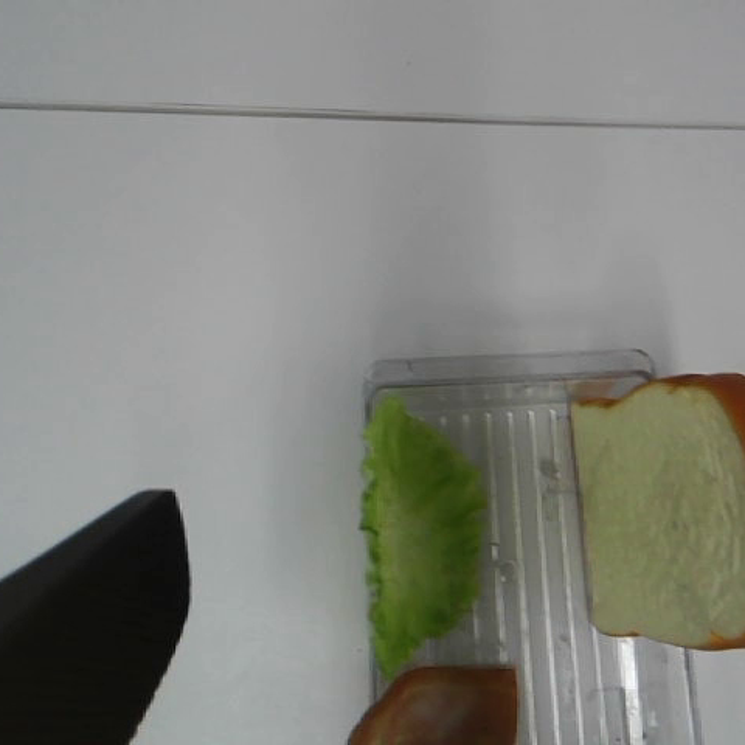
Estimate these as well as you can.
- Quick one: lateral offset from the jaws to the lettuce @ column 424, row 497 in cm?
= 1.9 to the left
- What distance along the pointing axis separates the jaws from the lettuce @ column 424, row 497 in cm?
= 20.7
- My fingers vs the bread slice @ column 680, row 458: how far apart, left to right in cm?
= 8.0 to the right
